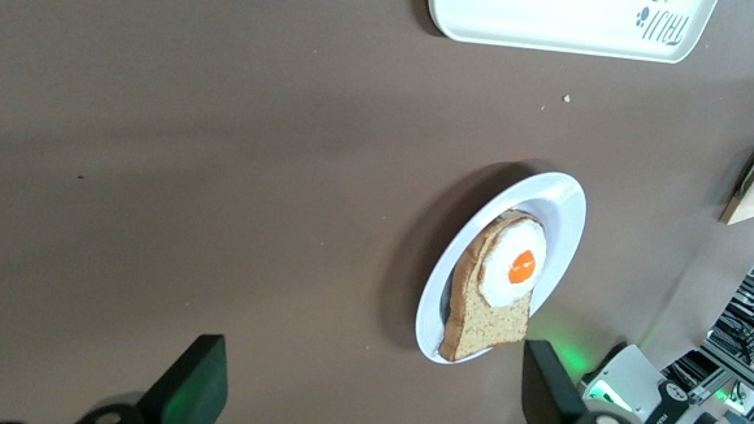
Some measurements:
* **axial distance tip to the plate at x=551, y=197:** 0.311 metres.
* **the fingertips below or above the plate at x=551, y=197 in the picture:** Below.
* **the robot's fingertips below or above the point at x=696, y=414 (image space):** Above.
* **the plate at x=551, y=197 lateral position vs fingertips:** Right: 0.145 metres.
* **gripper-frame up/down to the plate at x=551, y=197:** Up: 0.016 metres.
